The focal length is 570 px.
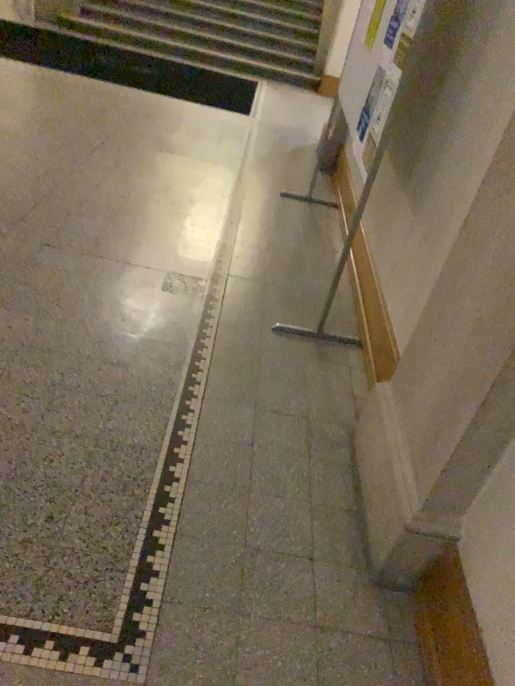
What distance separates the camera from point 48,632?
4.25ft

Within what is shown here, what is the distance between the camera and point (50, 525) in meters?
1.52

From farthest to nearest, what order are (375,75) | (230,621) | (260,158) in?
(260,158), (375,75), (230,621)

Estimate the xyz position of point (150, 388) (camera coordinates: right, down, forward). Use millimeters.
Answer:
(-386, 192, 2059)

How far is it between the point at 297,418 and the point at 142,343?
691 millimetres

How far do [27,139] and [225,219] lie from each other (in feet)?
5.12

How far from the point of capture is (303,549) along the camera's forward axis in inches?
64.3

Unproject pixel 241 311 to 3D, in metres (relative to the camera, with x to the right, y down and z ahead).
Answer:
(-0.07, -0.12, 2.63)

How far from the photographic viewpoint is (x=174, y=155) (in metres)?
4.25

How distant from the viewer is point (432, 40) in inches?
103

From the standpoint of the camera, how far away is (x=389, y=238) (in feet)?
9.18

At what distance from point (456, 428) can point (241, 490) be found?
717mm

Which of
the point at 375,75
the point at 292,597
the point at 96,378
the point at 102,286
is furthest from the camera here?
the point at 375,75

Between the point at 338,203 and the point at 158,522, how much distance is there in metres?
2.93

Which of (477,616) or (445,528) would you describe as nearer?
(477,616)

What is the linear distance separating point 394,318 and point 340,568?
1.16 metres

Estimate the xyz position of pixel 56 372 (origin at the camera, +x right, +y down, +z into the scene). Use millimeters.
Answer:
(-715, 132, 2027)

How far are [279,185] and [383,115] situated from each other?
2055 mm

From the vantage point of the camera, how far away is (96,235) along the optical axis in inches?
116

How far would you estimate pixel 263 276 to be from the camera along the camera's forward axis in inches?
117

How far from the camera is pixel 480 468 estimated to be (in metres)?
1.35

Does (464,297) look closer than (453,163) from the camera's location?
Yes
